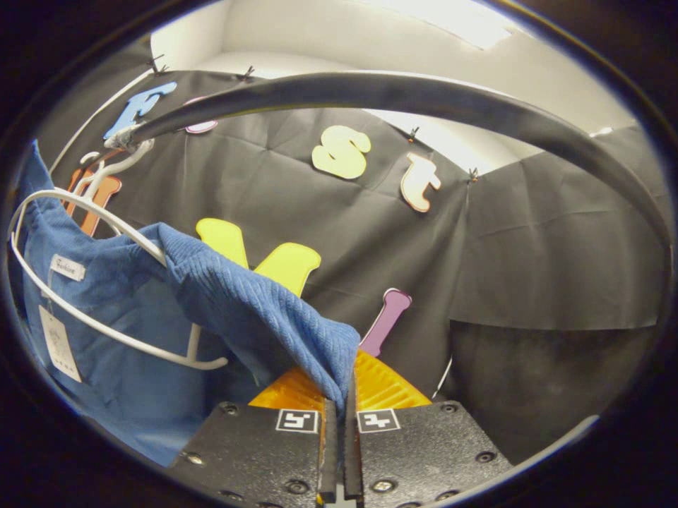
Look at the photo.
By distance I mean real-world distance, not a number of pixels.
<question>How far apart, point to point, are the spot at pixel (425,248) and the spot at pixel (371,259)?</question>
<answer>Straight line: 237 millimetres.</answer>
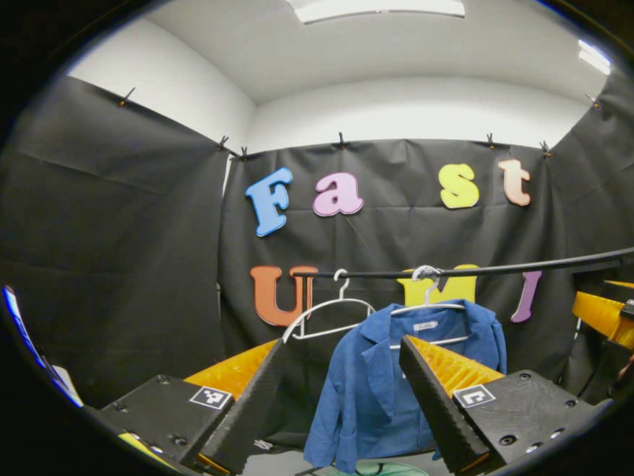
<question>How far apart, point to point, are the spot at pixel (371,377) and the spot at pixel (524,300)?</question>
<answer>Straight line: 793 millimetres.</answer>
